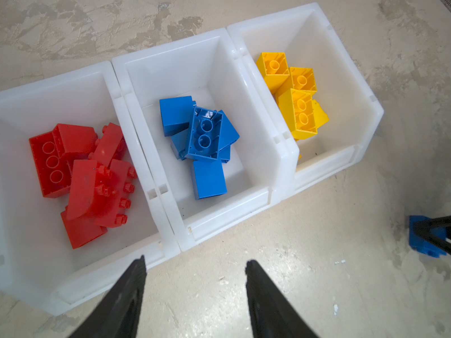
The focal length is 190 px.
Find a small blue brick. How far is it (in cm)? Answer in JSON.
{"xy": [207, 171], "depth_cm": 20.6}
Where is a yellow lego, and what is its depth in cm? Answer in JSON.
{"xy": [272, 66], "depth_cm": 24.5}
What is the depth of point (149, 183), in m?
0.15
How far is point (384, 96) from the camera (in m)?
0.30
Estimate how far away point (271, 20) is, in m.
0.20
